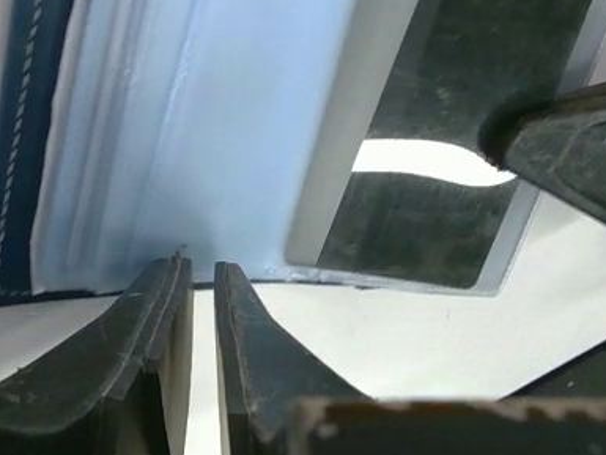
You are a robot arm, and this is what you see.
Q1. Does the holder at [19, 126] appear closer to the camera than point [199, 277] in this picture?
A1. yes

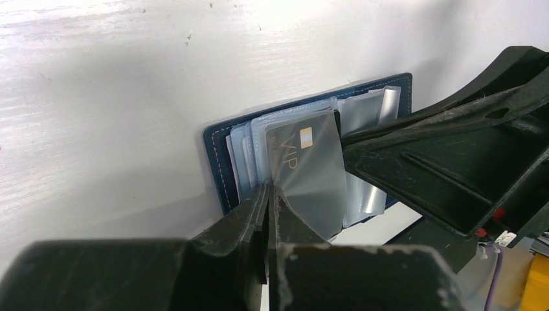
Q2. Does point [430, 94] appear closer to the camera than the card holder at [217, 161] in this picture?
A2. no

